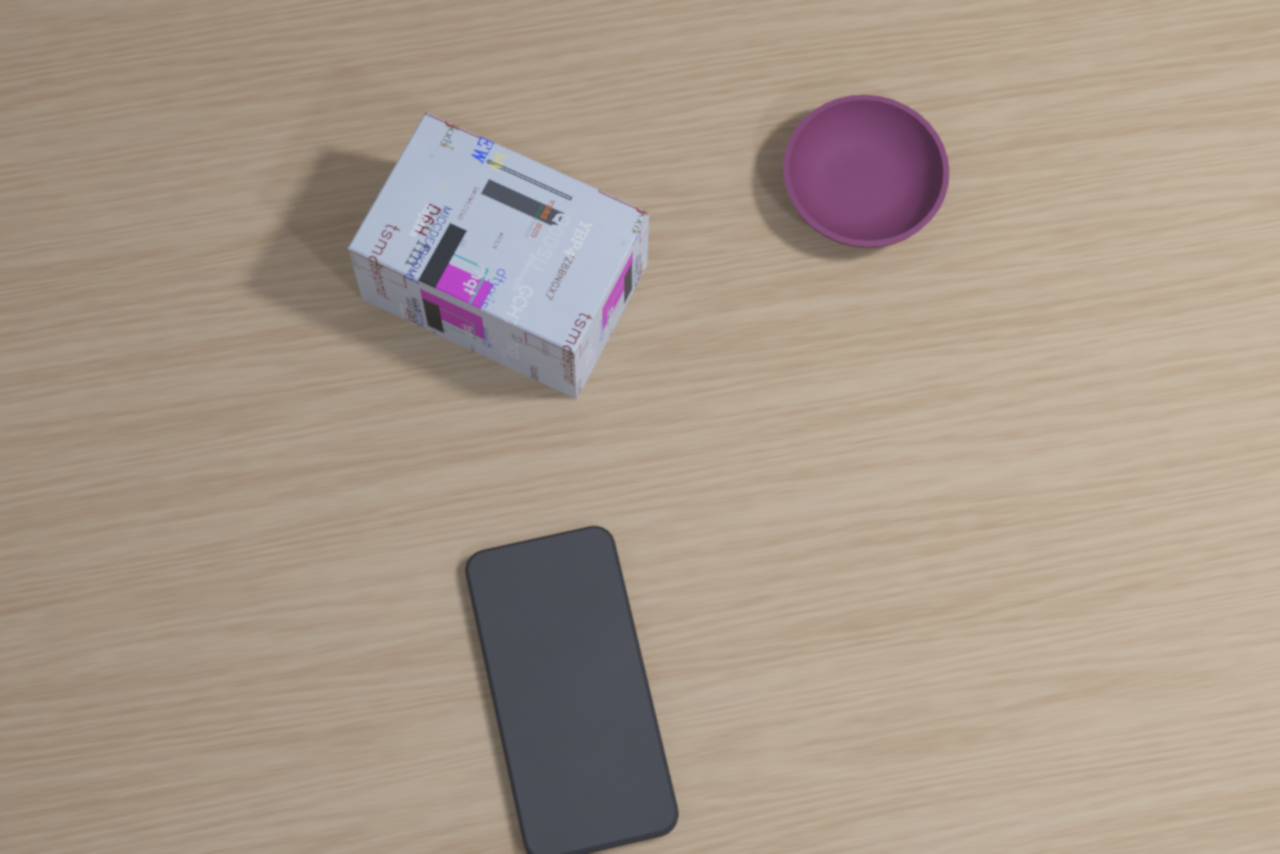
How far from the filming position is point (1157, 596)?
1090mm

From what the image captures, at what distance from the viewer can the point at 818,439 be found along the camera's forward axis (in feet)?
3.651

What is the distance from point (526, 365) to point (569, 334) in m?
0.054

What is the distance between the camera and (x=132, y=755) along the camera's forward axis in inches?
41.78

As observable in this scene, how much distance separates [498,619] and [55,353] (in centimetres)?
25.7

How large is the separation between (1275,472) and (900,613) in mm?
196

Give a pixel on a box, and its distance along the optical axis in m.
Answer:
(500, 254), 1.070 m

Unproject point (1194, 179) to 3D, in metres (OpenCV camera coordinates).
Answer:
(0.279, -0.124, 1.158)

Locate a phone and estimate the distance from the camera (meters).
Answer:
(571, 693), 1.064 meters

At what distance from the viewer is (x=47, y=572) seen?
108.8 cm

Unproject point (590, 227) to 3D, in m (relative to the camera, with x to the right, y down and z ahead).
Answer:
(-0.023, -0.093, 1.075)

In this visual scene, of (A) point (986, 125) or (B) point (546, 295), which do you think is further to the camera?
(A) point (986, 125)

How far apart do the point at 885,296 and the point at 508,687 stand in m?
0.269

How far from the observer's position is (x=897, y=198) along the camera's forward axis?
3.770 feet

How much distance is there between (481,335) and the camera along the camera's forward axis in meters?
1.097

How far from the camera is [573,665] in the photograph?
1068mm

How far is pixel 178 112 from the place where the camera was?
1.165 meters
